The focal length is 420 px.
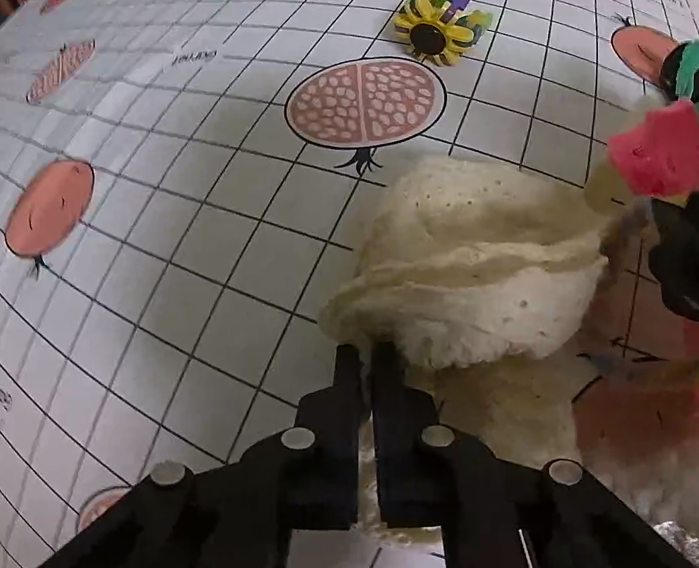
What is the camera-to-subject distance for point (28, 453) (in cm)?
13.4

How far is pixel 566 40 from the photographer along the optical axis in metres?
0.174

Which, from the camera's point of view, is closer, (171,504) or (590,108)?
(171,504)

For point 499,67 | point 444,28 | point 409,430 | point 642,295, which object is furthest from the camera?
point 499,67

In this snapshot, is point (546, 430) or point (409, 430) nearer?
point (409, 430)

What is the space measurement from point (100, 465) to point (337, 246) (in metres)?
0.129

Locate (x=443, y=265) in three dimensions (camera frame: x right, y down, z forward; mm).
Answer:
(24, -4, 104)

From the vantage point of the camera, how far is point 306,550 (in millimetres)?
114

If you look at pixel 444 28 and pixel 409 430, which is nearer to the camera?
pixel 409 430

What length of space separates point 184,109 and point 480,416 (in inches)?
7.54

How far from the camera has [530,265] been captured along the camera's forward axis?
3.90 inches

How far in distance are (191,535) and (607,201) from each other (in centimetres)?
16.3

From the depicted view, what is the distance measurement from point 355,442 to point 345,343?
0.040 m

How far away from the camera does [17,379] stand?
0.147m

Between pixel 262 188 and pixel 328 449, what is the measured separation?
0.113 m

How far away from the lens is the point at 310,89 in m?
0.178

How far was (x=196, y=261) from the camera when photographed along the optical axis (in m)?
0.155

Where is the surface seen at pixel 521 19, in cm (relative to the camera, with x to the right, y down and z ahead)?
(9.7, -14.7, 18.3)

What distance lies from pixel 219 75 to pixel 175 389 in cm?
15.7

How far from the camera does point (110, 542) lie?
2.01 inches

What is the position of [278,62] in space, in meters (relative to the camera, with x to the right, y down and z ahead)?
(-0.037, -0.113, 0.189)

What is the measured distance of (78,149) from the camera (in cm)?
19.0

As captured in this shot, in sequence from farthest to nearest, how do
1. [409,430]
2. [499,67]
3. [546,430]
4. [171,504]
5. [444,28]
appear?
[499,67]
[444,28]
[546,430]
[409,430]
[171,504]
